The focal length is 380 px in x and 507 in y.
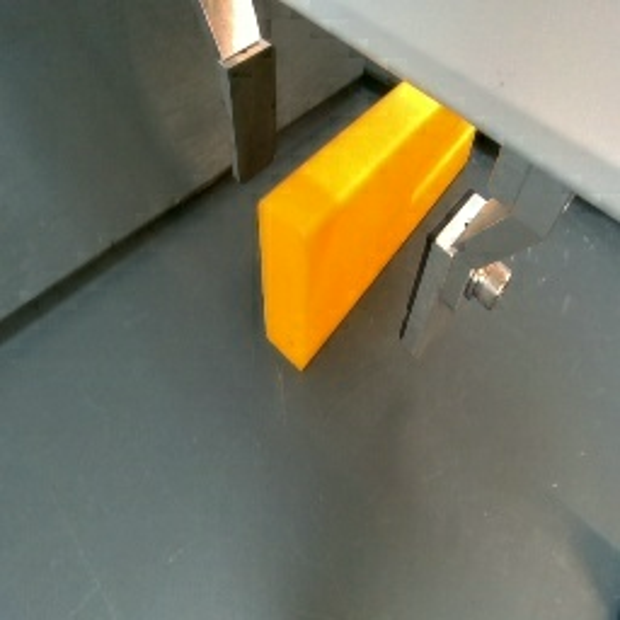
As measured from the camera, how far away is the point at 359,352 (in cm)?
15.6

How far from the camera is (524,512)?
0.125 meters

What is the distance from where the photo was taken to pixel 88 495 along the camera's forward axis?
124 millimetres

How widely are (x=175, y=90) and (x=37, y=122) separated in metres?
0.062

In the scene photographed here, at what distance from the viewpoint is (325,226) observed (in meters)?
0.118

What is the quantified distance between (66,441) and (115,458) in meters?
0.019

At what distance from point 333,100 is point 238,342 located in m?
0.158

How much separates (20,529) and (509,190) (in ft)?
0.522

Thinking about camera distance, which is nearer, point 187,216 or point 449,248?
point 449,248

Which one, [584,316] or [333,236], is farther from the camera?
[584,316]

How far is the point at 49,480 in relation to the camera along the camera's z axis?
12.6 centimetres

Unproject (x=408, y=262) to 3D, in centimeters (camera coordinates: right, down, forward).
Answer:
(5.1, -1.8, 18.3)

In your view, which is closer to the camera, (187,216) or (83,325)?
(83,325)

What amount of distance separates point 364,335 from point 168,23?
0.151 m

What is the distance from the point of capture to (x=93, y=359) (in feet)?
0.496

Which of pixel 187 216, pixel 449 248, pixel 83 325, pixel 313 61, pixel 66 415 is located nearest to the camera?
pixel 449 248

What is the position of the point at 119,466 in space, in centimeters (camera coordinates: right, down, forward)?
(-6.3, 4.0, 13.0)

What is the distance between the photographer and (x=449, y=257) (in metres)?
0.105

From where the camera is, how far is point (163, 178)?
185 millimetres

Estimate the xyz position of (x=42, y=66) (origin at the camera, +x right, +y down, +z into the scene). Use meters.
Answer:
(-0.109, -0.077, 0.158)

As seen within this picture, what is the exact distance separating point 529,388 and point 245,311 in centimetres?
11.8

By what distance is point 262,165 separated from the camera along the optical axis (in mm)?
177

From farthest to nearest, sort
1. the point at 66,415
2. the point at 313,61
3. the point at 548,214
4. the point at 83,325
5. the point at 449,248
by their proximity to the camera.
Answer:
the point at 313,61 > the point at 83,325 > the point at 66,415 > the point at 449,248 > the point at 548,214
